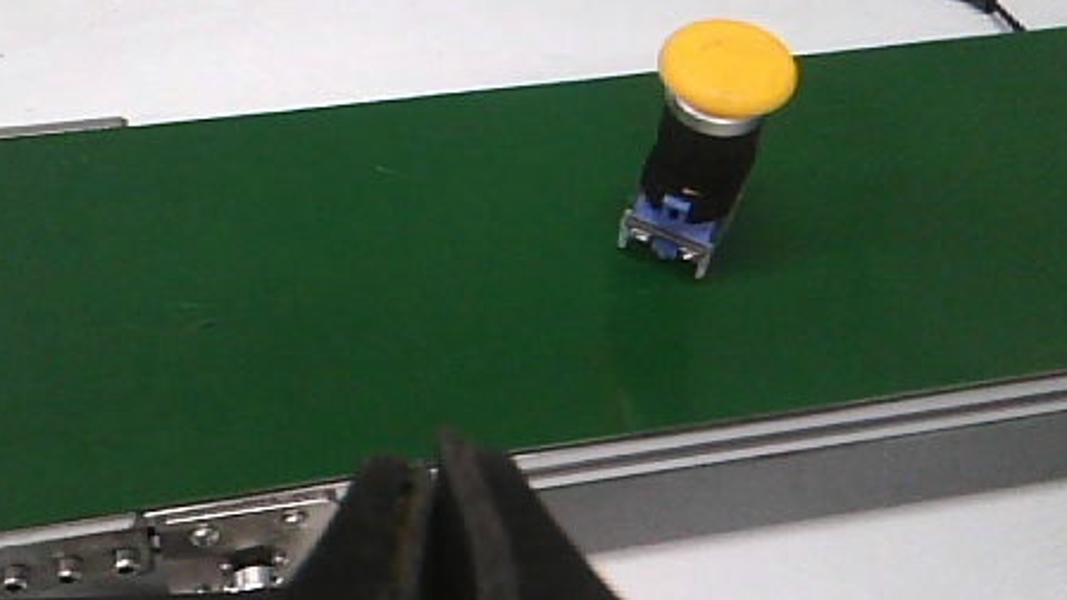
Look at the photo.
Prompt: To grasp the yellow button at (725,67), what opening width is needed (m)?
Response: 0.036 meters

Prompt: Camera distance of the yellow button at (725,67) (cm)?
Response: 31.4 centimeters

